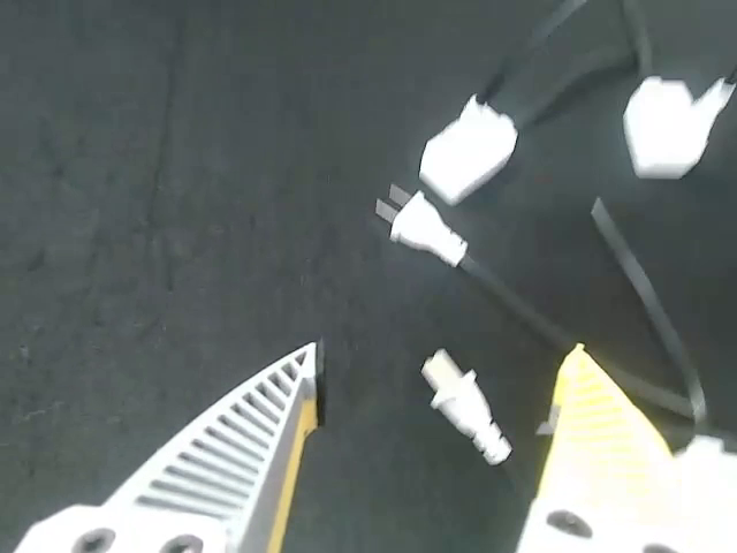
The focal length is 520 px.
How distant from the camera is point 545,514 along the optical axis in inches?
2.70

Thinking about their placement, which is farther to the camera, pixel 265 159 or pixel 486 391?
pixel 265 159

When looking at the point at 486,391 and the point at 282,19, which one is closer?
the point at 486,391

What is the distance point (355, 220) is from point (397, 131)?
6.1 cm

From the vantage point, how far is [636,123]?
0.302 meters

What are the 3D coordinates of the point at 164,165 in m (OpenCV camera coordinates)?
(-0.103, -0.056, 0.282)

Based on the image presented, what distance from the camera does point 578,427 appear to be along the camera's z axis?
88mm

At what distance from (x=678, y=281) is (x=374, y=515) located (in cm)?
19.1

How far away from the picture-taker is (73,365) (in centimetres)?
24.3

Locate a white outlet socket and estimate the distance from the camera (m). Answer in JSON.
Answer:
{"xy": [466, 156], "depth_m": 0.272}

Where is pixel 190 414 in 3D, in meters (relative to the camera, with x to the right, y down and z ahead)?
(-0.075, 0.065, 0.238)

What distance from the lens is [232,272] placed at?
262 millimetres

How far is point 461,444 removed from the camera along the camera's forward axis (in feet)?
0.778

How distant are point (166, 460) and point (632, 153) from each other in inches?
11.70

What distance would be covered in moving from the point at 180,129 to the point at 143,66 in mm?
50

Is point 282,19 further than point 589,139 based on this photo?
Yes

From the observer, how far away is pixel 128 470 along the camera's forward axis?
229 mm

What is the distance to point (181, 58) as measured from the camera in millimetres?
308
